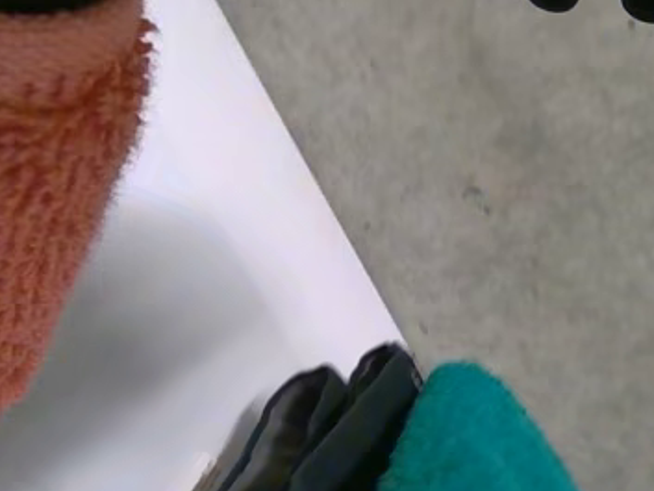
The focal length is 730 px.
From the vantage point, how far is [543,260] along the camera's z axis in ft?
1.794

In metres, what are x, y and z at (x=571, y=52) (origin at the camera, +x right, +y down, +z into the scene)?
(0.175, -0.138, 0.507)

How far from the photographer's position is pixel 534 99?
20.56 inches

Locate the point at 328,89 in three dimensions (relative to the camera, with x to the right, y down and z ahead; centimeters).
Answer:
(0.3, -11.9, 57.0)

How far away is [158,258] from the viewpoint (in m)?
0.354

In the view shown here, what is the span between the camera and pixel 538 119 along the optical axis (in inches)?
20.66

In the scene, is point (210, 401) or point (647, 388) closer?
point (210, 401)

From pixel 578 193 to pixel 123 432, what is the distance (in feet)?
1.232

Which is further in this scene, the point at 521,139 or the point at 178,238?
the point at 521,139

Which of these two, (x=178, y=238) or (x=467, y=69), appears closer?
(x=178, y=238)

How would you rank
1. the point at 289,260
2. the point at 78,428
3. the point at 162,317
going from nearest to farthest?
the point at 78,428, the point at 162,317, the point at 289,260

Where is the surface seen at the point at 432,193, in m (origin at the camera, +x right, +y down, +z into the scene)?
(0.083, -0.040, 0.562)

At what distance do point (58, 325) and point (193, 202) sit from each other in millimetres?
137

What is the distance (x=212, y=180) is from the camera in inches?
17.17

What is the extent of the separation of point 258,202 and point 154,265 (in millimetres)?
136

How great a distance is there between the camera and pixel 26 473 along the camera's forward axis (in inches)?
9.46

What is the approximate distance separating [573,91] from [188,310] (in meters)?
0.322

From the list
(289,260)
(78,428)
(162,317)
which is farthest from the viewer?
(289,260)

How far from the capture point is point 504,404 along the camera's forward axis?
285mm

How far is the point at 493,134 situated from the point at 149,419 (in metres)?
0.345

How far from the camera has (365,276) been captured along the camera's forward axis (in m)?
0.584

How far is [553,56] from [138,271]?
1.100 feet

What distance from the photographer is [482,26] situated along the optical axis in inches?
20.59
